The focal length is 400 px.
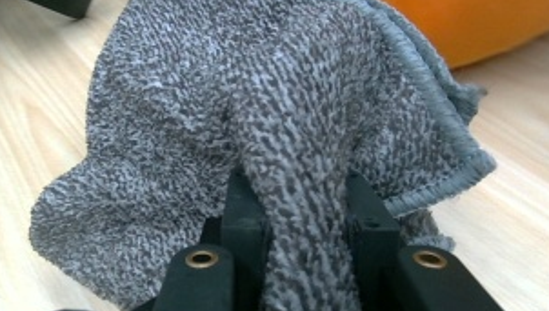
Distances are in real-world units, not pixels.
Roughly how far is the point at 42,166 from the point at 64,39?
0.317 ft

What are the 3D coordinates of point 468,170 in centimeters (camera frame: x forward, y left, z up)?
(10.1, -4.9, -0.4)

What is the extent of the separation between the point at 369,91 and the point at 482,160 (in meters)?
0.033

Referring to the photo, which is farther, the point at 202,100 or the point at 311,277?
the point at 202,100

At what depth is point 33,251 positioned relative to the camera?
0.518ft

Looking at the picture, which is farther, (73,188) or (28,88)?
(28,88)

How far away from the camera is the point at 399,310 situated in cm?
6.9

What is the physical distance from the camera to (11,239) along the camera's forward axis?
16.2cm

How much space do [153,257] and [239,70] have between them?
0.057 meters

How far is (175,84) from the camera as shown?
0.368 feet

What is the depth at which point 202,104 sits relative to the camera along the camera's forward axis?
4.22 inches

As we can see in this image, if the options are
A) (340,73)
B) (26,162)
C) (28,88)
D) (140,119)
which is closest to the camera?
(340,73)

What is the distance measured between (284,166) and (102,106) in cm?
7.6

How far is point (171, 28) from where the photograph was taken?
0.400 ft

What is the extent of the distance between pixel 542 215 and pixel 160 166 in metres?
0.144

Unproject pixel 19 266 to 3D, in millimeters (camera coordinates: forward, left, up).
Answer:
(155, 104, -45)

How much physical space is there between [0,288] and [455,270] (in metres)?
0.165

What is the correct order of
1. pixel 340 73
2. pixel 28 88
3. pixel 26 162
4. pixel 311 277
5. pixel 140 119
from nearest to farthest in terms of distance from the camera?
pixel 311 277 → pixel 340 73 → pixel 140 119 → pixel 26 162 → pixel 28 88

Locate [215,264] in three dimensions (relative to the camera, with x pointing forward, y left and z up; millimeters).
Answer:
(68, 10, -19)

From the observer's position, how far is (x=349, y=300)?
75 millimetres

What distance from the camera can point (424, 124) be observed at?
10.4 cm

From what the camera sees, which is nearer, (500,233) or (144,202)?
(144,202)

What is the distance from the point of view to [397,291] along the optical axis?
68mm
